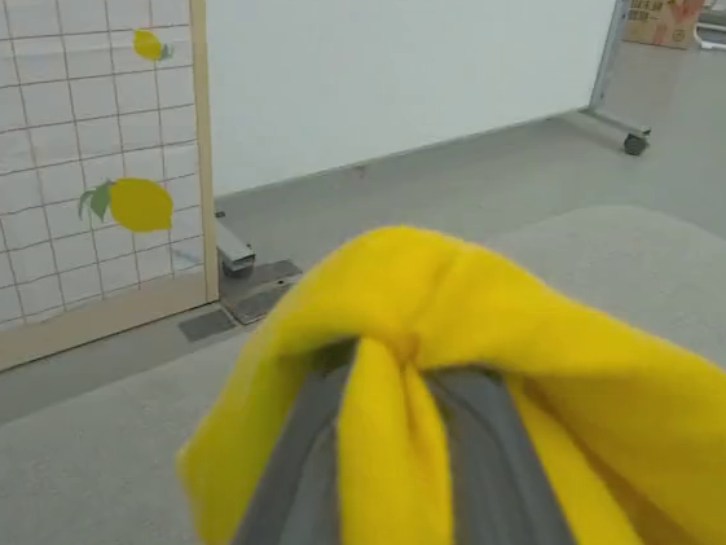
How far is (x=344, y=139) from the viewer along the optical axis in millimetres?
1262

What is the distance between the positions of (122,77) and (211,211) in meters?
0.244

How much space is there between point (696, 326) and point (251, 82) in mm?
824

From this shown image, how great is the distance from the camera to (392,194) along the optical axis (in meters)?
1.395

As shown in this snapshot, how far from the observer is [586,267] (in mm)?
544

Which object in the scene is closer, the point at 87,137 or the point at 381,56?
the point at 87,137

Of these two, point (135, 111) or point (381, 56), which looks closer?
point (135, 111)

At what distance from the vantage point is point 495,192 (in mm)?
1453

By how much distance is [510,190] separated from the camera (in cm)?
145.9

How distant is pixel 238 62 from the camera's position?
1032mm

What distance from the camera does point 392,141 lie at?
1.351 metres

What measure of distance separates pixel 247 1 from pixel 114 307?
0.515 m

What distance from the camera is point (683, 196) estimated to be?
1.520 m

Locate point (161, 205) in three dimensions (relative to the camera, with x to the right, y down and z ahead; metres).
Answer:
(-0.276, -0.093, 0.864)

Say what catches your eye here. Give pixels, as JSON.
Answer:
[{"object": "fabric", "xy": [652, 482]}]

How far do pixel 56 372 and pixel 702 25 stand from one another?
3.274 meters

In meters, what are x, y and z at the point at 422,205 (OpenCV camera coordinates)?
(0.129, -0.149, 1.367)

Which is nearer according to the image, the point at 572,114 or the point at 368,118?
the point at 368,118
